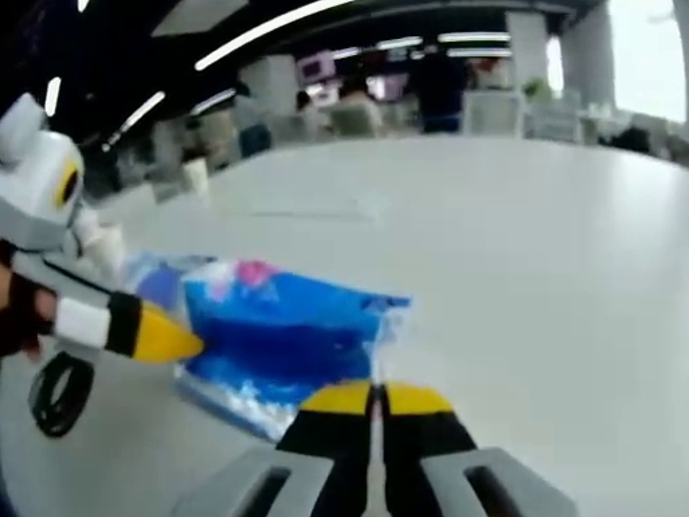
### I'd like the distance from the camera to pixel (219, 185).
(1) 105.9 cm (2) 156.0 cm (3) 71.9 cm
3

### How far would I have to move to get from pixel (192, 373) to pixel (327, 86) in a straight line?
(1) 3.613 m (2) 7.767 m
1

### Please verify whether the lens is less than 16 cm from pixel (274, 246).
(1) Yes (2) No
2

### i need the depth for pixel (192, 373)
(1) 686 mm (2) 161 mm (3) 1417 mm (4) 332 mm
2

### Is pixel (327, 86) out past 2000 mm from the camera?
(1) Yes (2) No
1

